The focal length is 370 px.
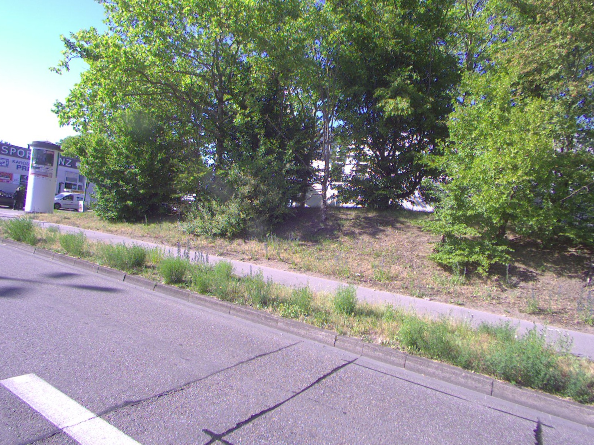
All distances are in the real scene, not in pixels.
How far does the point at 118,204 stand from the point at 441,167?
14093 millimetres

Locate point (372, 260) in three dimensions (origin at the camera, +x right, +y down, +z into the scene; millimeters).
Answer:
(2294, 1130, 11081)

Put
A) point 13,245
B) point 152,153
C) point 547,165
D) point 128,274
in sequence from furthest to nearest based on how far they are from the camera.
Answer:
1. point 152,153
2. point 13,245
3. point 547,165
4. point 128,274

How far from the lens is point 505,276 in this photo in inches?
376

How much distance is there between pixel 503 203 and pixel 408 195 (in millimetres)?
7855

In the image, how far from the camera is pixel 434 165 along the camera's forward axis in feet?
37.3

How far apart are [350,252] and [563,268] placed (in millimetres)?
5726

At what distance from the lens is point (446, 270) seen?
10114mm

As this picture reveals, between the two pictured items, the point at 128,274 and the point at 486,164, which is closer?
the point at 128,274

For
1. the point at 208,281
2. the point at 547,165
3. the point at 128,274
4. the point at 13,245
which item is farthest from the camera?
the point at 13,245

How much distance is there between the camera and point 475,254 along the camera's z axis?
31.8ft

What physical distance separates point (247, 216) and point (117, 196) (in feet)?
22.6

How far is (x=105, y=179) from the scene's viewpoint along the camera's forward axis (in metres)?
18.1

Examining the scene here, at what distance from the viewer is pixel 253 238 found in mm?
13698

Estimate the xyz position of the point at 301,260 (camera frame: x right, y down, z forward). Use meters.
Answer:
(0.13, 1.14, 11.42)

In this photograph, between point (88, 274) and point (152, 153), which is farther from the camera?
point (152, 153)

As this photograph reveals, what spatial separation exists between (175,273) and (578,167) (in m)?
9.91

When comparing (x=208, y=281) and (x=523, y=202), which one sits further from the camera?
(x=523, y=202)

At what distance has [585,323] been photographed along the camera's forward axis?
720 cm

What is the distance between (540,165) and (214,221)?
10596mm

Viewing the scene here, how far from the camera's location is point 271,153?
18.6m

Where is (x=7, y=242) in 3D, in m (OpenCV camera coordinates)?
(-8.56, 0.58, 10.87)

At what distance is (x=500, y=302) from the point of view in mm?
8296
